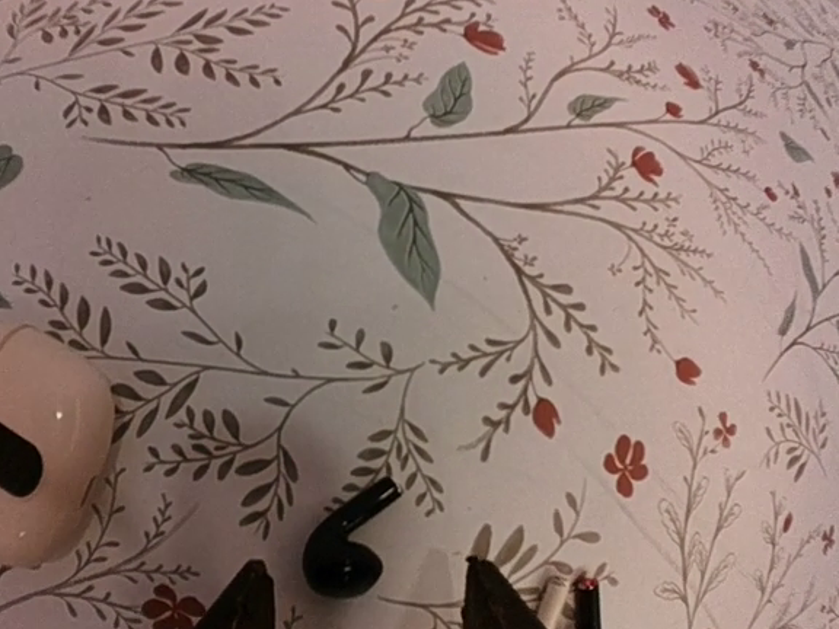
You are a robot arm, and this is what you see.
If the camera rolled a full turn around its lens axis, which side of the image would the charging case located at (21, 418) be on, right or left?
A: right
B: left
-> B
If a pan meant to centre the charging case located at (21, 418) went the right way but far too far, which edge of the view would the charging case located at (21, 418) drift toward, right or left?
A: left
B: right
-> B
